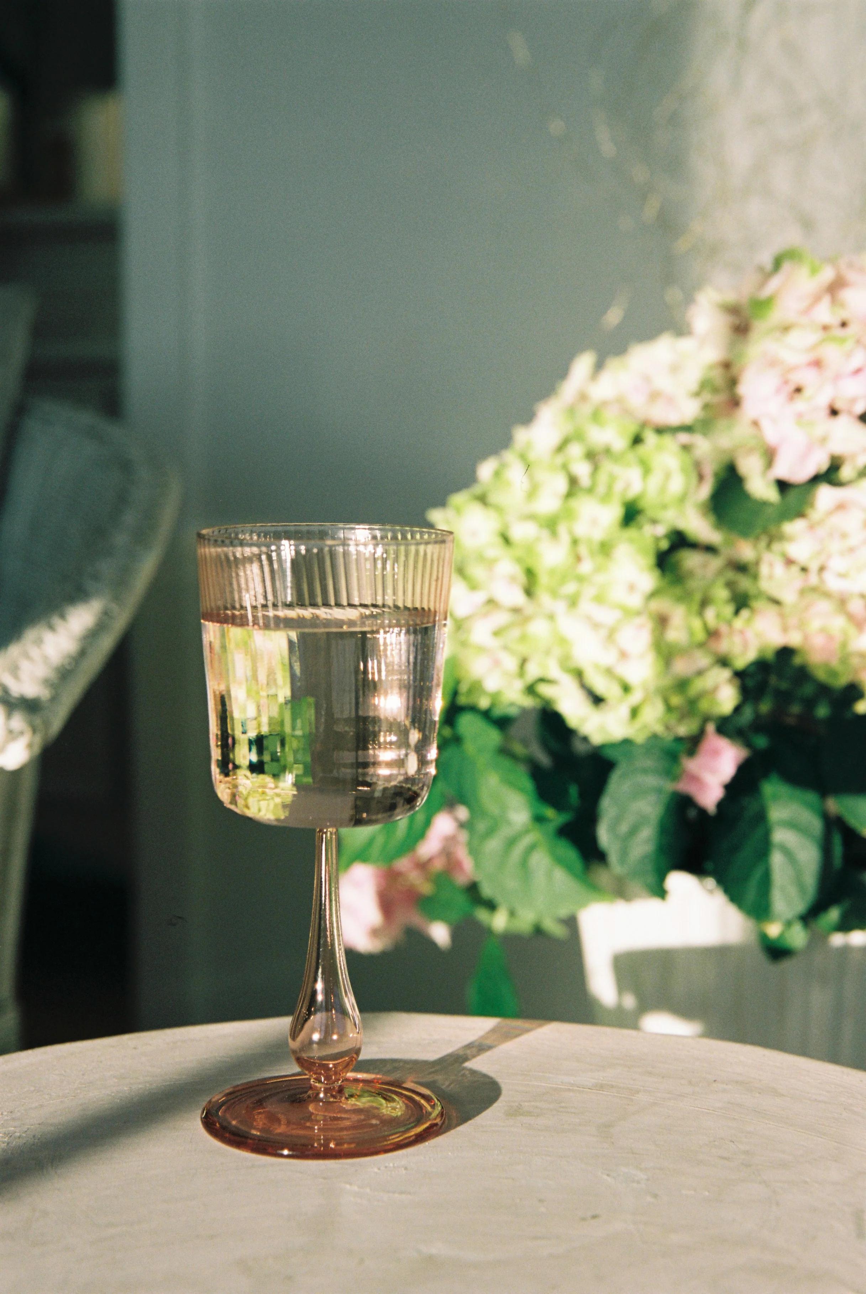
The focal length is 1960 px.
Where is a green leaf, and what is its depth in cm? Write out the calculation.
Pixel: (512, 830)
Edge pixels: (457, 721), (558, 918)
Apparent span = √((558 − 457)² + (918 − 721)²) = 221 px
Actual span ≈ 9.5 cm
Distance from the camera = focal length × actual span / apparent span = 1960 × 9.5 / 221 = 84.3 cm
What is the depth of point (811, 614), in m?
0.78
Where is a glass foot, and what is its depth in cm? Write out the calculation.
Pixel: (319, 1119)
Edge pixels: (202, 1119), (443, 1117)
Apparent span = √((443 − 202)² + (1119 − 1117)²) = 241 px
Actual span ≈ 6.9 cm
Distance from the camera = focal length × actual span / apparent span = 1960 × 6.9 / 241 = 56.1 cm
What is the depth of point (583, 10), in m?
1.16
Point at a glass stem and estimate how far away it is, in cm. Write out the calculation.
Pixel: (325, 987)
Edge pixels: (325, 827), (325, 1099)
Apparent span = 1099 − 827 = 272 px
Actual span ≈ 7.9 cm
Distance from the camera = focal length × actual span / apparent span = 1960 × 7.9 / 272 = 56.9 cm
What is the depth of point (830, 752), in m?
0.81
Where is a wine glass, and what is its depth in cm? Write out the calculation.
Pixel: (323, 769)
Edge pixels: (323, 526), (323, 1157)
Apparent span = 1157 − 526 = 631 px
Actual span ≈ 18.0 cm
Distance from the camera = focal length × actual span / apparent span = 1960 × 18.0 / 631 = 55.9 cm
